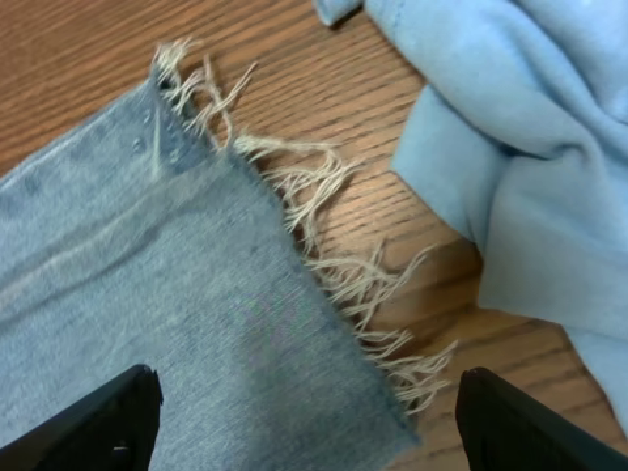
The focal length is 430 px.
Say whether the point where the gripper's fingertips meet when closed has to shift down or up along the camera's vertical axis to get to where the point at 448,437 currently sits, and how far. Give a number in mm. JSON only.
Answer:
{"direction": "down", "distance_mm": 33}

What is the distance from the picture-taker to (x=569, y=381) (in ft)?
0.441

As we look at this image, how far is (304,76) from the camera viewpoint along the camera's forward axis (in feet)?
0.507

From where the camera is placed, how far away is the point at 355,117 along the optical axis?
15.0 cm

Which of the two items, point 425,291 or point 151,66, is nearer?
point 425,291

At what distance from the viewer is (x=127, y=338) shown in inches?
6.74

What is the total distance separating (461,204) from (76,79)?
0.164 metres

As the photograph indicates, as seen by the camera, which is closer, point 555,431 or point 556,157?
point 555,431

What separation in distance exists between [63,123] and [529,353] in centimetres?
20.1

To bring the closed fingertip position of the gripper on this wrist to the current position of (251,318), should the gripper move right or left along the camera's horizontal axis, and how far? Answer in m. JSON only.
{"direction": "left", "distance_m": 0.022}

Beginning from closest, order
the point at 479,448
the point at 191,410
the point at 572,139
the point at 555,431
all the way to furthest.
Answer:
the point at 555,431 → the point at 479,448 → the point at 572,139 → the point at 191,410

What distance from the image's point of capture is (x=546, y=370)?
0.136m

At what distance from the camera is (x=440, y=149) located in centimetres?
13.9

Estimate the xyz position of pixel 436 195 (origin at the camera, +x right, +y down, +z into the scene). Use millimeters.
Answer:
(41, -13, 142)

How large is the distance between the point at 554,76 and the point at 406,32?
4.7 cm

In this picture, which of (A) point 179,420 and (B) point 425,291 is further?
(A) point 179,420

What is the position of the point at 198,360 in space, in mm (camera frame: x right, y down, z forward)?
(-45, 48, 164)

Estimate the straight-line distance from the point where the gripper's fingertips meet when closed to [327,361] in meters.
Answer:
0.059

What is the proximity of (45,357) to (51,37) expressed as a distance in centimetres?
13.9

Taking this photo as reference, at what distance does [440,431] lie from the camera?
0.470 ft

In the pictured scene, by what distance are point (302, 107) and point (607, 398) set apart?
0.138m

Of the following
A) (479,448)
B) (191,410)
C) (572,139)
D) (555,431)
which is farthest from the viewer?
(191,410)

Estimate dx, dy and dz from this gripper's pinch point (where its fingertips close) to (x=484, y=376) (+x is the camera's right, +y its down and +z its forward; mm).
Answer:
(36, -6, -9)

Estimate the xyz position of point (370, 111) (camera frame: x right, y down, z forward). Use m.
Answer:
(0.020, -0.043, 0.149)

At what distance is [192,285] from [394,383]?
8.3 cm

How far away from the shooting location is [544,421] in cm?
6.7

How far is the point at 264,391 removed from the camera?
0.158 meters
